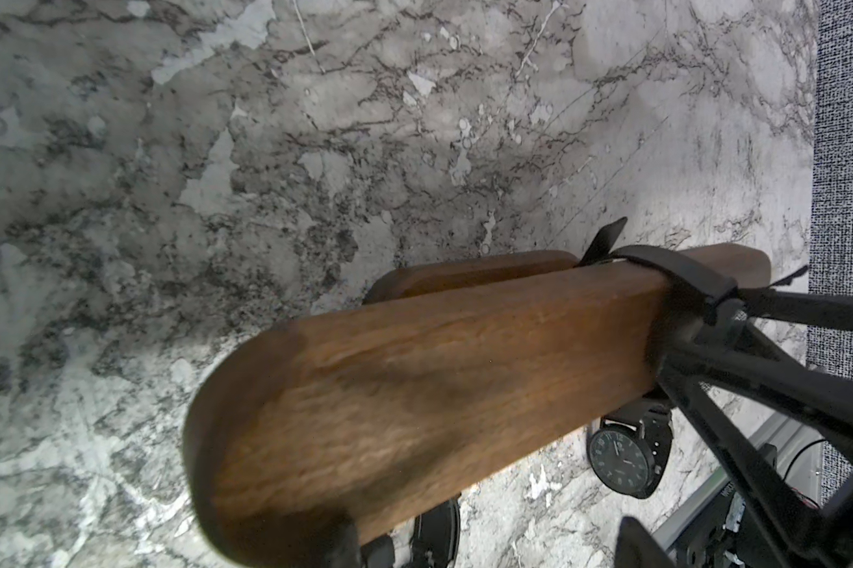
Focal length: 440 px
The forward offset of the chunky black watch @ (631,441) from the gripper's fingertips along the approach axis is 128 mm.
Taken left-right from the claw, the chunky black watch @ (631,441) is located 90 mm to the right.
